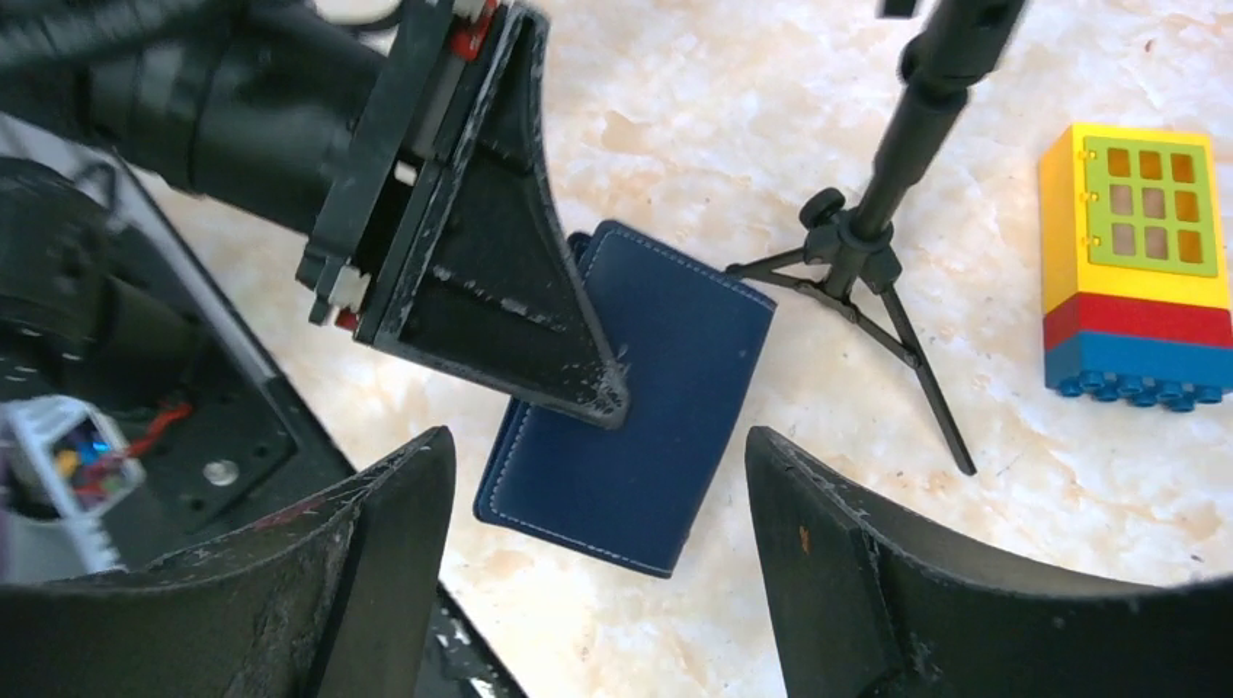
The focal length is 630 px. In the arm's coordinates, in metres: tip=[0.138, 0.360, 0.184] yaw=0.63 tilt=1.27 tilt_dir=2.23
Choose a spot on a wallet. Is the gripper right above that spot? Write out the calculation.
Wallet: at (596, 487)
Going straight down, the gripper lands at: (623, 489)
Error right in the picture ≈ -0.008 m
Error up in the picture ≈ -0.001 m
Picture right, in the arm's axes = (cos(yaw), sin(yaw)) = (cos(0.63), sin(0.63)) = (0.808, 0.589)
Picture up, in the arm's axes = (-sin(yaw), cos(yaw)) = (-0.589, 0.808)
Move = error right × picture right + error up × picture up = -0.008 × (0.808, 0.589) + (-0.001) × (-0.589, 0.808) = (-0.006, -0.006) m
New position = tip + move = (0.138, 0.360) + (-0.006, -0.006) = (0.132, 0.354) m
Length of the move = √((-0.006)² + (-0.006)²) = 0.008 m
Lined up (within 0.02 m)? 0.008 < 0.02, so yes
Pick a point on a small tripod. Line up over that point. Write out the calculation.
Small tripod: at (953, 54)
Going straight down, the gripper lands at: (623, 489)
Error right in the picture ≈ 0.096 m
Error up in the picture ≈ 0.100 m
Picture right, in the arm's axes = (cos(yaw), sin(yaw)) = (cos(0.63), sin(0.63)) = (0.808, 0.589)
Picture up, in the arm's axes = (-sin(yaw), cos(yaw)) = (-0.589, 0.808)
Move = error right × picture right + error up × picture up = 0.096 × (0.808, 0.589) + 0.100 × (-0.589, 0.808) = (0.019, 0.137) m
New position = tip + move = (0.138, 0.360) + (0.019, 0.137) = (0.157, 0.497) m
Length of the move = √(0.019² + 0.137²) = 0.138 m
Lined up before the move (within 0.02 m)? 0.138 ≥ 0.02, so no
